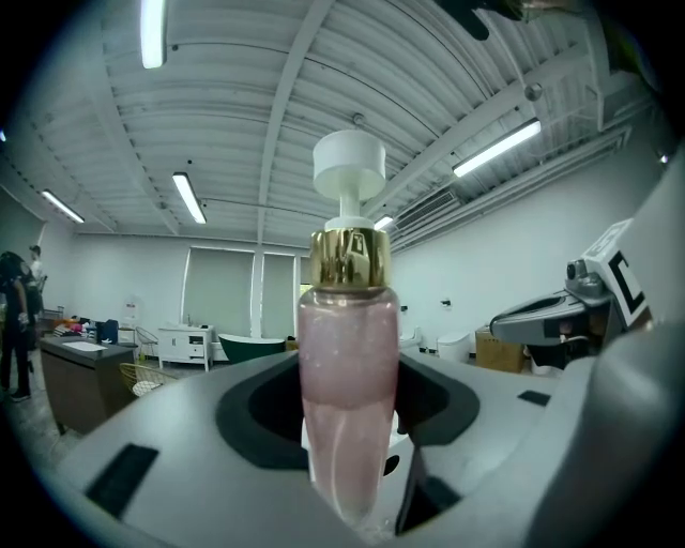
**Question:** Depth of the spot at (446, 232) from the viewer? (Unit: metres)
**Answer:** Around 2.863 metres

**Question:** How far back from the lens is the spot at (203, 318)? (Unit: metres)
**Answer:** Around 2.681 metres

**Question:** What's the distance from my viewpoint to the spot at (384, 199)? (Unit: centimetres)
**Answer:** Around 227.0 centimetres

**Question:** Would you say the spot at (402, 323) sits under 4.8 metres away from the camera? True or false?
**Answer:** True

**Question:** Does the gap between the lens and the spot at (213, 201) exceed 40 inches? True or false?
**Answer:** True

